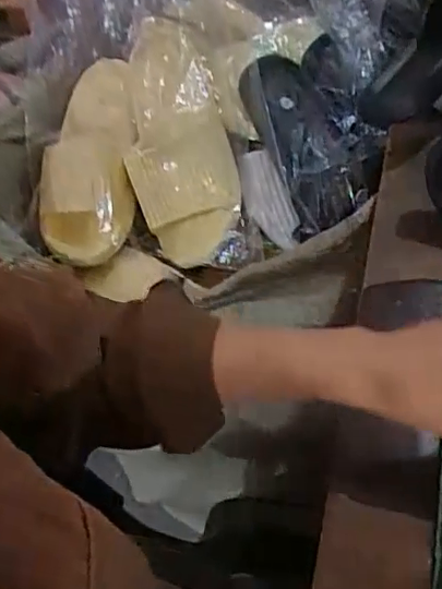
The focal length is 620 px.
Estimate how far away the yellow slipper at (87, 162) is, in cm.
68.0
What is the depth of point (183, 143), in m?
0.615
